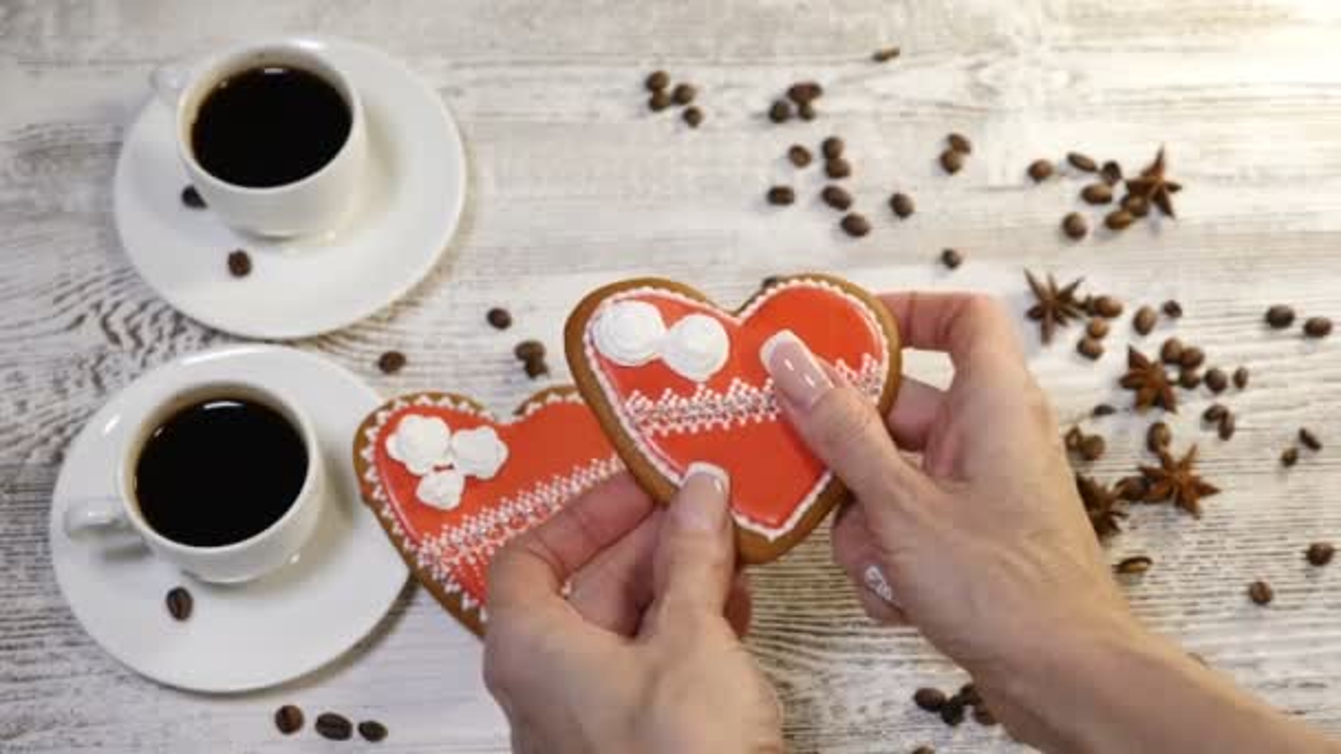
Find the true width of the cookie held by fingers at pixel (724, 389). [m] 0.088 meters
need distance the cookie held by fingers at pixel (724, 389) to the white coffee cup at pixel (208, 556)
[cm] 17.4 centimeters
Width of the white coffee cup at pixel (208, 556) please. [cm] 8.4 centimeters
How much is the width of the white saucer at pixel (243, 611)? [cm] 12.3 centimeters
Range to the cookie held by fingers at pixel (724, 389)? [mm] 633 millimeters
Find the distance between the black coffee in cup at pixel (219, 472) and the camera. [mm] 667 millimeters
